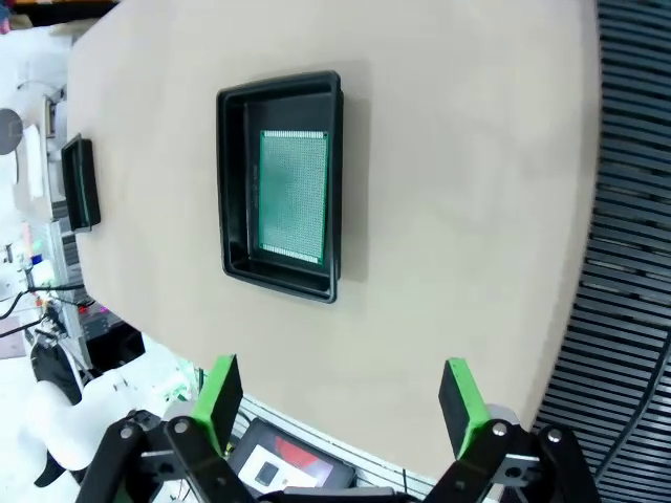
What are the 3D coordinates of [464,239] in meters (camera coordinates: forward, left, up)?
(0.265, -0.096, 0.017)

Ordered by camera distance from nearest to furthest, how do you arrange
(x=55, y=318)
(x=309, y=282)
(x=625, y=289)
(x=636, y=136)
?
(x=636, y=136) → (x=625, y=289) → (x=309, y=282) → (x=55, y=318)

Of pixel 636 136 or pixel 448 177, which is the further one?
pixel 448 177

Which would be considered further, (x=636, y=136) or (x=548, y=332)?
(x=548, y=332)

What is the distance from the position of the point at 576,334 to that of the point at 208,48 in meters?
0.446

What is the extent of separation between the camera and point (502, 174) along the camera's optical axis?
238 mm

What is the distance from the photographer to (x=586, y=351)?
21.4 cm

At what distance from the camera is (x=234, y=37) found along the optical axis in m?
0.335

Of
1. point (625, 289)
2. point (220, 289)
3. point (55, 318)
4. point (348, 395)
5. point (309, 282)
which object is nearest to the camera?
point (625, 289)

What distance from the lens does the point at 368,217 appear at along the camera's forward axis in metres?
0.306

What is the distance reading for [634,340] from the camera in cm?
18.8

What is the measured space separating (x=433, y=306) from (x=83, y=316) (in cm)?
191.7

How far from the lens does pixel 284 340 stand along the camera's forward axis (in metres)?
0.401

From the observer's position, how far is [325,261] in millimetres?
341

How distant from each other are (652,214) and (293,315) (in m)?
0.331

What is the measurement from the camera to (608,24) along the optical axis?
150mm

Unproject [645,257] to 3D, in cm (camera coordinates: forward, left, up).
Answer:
(17.6, -19.3, 0.3)

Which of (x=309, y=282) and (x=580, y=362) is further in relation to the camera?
(x=309, y=282)

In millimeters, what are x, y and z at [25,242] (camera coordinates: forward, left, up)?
(1802, 1971, 123)

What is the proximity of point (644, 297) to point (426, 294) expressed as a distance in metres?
0.169

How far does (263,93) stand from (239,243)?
15.3 centimetres

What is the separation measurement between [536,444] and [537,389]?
20.6cm

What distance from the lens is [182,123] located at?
0.411m
